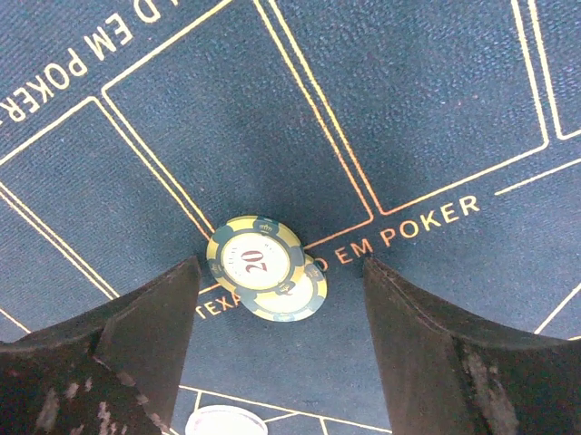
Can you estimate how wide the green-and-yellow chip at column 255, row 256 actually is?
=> Maybe 4.0 centimeters.
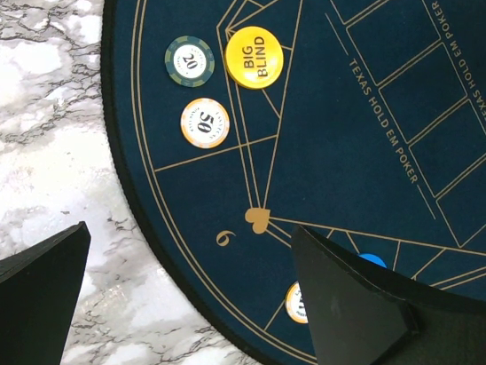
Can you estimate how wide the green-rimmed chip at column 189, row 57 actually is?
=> Maybe 4.0 centimeters.
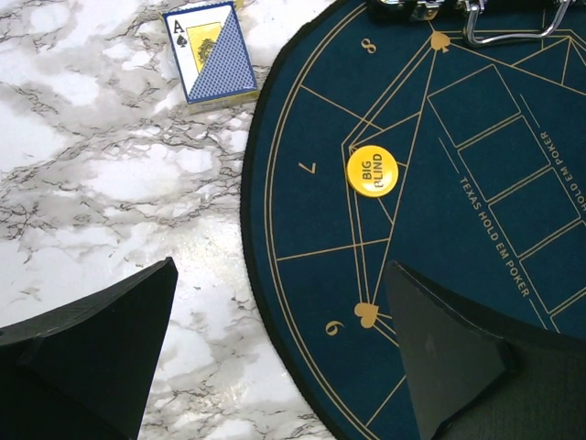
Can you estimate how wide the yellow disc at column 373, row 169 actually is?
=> Maybe 5.0 centimeters.
